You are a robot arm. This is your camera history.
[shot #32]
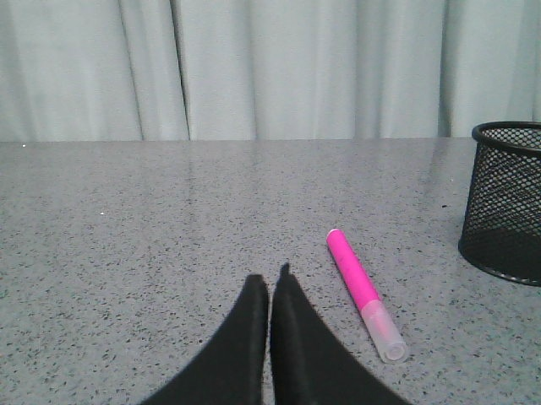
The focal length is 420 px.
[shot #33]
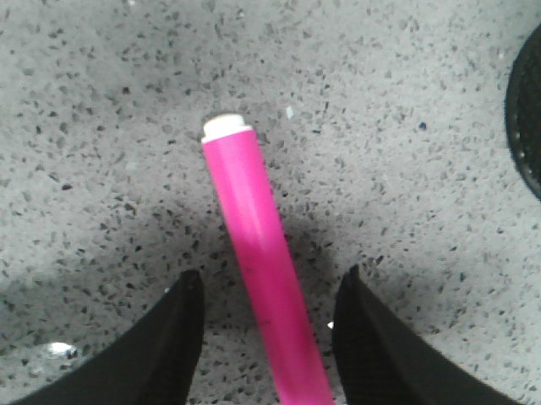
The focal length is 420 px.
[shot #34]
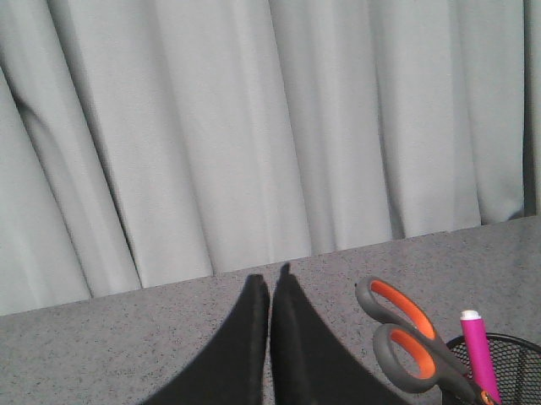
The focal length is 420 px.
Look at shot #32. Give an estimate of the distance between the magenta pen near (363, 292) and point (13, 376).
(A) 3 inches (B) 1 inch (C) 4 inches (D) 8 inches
(D)
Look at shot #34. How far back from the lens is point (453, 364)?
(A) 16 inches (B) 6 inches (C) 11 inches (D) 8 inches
(C)
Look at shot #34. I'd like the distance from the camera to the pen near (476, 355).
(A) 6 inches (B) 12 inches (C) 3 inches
(B)
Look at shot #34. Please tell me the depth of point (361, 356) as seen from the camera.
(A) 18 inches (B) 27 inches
(A)
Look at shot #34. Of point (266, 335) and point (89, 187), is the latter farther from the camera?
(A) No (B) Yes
(B)
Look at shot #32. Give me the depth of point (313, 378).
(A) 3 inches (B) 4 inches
(A)
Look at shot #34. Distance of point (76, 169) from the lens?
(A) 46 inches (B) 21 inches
(B)
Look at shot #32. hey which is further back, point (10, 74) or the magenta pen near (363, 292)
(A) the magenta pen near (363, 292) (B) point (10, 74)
(B)
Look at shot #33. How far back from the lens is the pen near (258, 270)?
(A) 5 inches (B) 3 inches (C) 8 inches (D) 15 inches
(A)
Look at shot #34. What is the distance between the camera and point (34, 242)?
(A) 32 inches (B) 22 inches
(B)
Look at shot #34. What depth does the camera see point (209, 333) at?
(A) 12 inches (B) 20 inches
(B)
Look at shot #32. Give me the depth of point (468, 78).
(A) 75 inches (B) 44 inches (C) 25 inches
(C)
